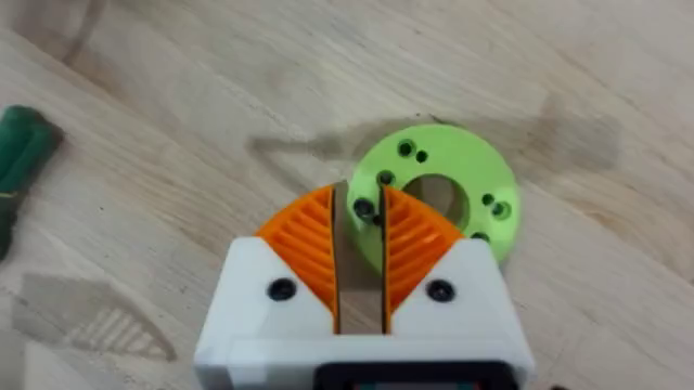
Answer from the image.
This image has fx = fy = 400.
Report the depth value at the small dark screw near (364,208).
Around 20.9 cm.

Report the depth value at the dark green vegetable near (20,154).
Around 22.3 cm.

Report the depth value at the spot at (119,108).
Around 23.6 cm.

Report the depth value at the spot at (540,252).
Around 22.2 cm.

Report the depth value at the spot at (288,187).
Around 23.0 cm.

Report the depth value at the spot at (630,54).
Around 21.8 cm.

